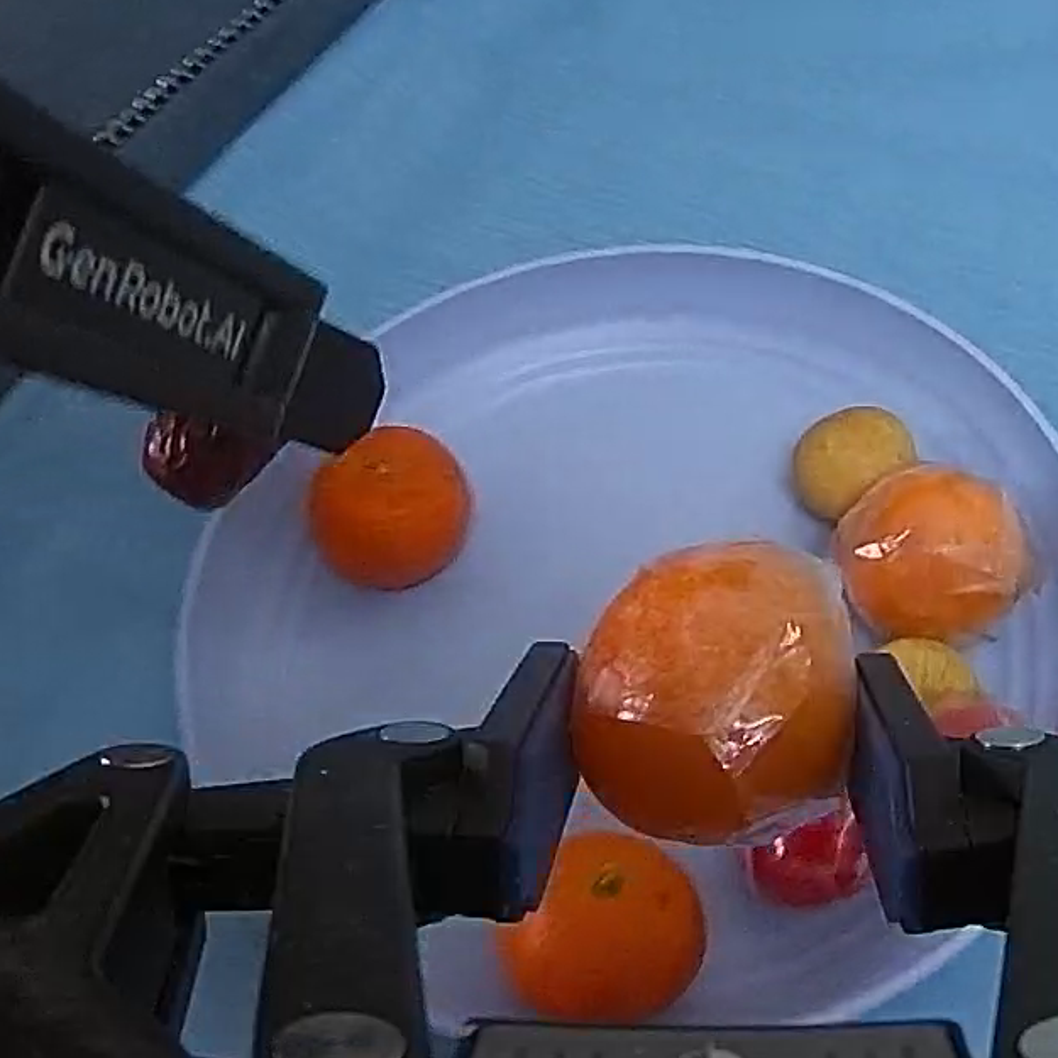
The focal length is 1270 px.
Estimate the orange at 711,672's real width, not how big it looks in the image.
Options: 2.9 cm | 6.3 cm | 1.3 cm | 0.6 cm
2.9 cm
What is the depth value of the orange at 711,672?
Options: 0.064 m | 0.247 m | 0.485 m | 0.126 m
0.126 m
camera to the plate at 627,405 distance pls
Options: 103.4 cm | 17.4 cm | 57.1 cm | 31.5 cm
31.5 cm
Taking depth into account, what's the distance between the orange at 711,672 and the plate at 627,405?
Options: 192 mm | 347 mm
192 mm
